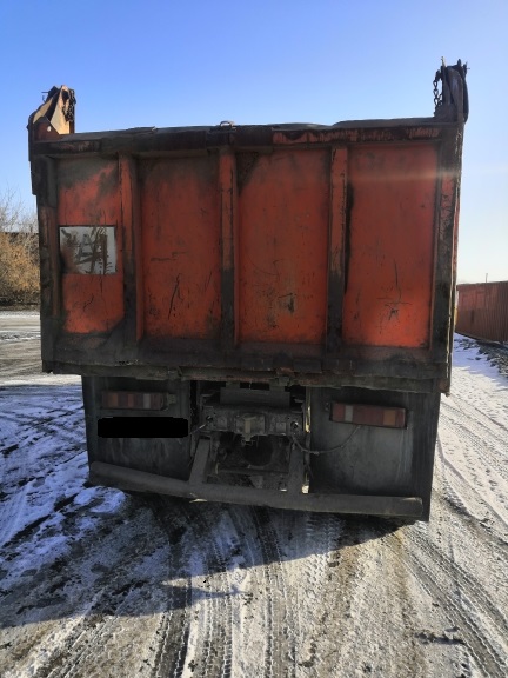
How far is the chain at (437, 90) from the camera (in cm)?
288.9
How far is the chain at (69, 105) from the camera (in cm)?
327.4
